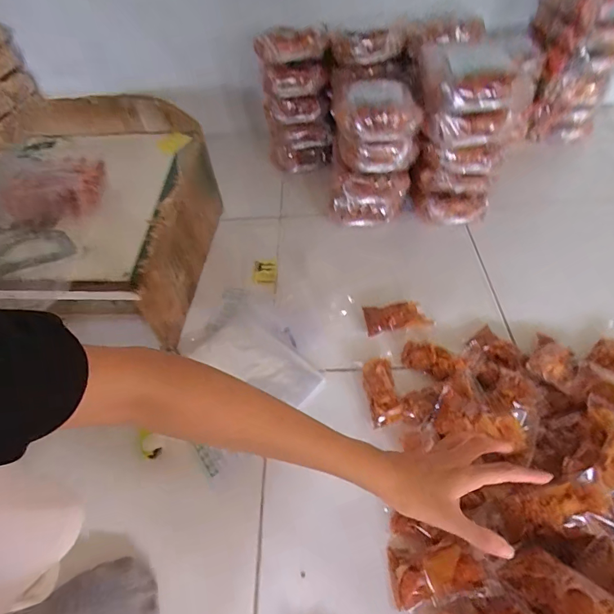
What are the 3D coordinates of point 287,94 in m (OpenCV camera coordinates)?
(-0.046, -0.488, 0.872)

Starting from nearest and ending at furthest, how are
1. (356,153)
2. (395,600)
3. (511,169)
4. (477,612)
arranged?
(477,612), (395,600), (356,153), (511,169)

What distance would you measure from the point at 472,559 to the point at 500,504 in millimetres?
73

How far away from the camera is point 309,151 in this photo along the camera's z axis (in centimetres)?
96.3

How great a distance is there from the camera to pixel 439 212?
2.603ft

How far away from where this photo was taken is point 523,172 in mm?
1030

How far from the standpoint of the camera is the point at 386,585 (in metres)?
0.434

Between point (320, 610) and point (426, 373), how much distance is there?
0.334 m

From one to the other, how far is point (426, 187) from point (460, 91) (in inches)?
7.20

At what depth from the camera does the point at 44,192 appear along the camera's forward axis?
594 mm

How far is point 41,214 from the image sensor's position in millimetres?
612

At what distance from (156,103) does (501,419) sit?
2.582ft

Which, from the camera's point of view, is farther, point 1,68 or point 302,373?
point 1,68

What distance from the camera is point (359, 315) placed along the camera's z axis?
2.109ft

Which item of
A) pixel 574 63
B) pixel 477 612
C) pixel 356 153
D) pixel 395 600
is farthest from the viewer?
pixel 574 63

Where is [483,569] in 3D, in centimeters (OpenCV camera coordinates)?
(18.3, 27.2, 39.4)

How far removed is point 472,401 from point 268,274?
1.402 ft

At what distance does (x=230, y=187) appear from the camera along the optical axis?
1391mm

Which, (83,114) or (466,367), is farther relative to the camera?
(83,114)

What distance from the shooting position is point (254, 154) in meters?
1.182

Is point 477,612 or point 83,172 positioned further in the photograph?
point 83,172

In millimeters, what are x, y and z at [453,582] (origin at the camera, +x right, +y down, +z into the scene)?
(153, 288, 397)

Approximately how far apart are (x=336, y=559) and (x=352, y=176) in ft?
2.089
